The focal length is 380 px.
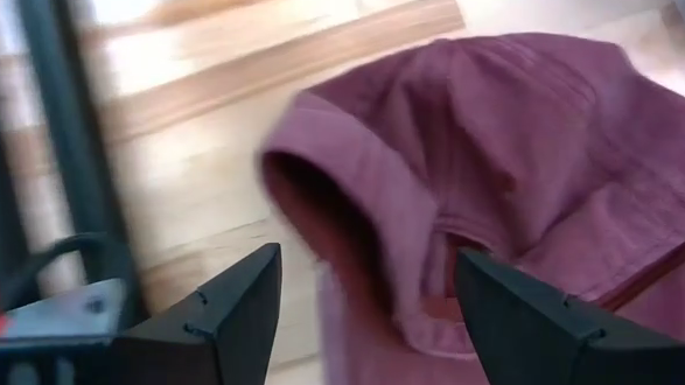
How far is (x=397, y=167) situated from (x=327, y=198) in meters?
0.030

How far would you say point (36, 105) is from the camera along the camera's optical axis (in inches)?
7.53

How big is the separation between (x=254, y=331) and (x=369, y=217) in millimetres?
48

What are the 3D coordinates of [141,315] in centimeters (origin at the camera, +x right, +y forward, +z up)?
(-10.4, 19.2, -6.4)

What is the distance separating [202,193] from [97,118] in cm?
7.2

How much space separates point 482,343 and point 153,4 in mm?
233

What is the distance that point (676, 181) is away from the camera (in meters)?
0.149

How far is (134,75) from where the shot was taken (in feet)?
0.683

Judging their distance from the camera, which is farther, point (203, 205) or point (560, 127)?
point (203, 205)

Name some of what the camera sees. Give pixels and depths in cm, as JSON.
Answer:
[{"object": "maroon hat", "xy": [510, 182], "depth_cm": 15.9}, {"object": "tabletop", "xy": [195, 111], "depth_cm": 20.5}]

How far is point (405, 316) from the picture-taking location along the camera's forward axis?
5.62 inches

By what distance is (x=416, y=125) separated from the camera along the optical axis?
6.75 inches

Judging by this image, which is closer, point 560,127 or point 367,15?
point 560,127

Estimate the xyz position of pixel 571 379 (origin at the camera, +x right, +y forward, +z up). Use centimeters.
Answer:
(3.8, 6.2, -3.1)

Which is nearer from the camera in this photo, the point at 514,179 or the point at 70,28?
the point at 514,179

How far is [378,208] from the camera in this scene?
118 mm

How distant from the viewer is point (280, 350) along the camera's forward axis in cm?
19.5

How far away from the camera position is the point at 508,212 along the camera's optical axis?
6.58 inches
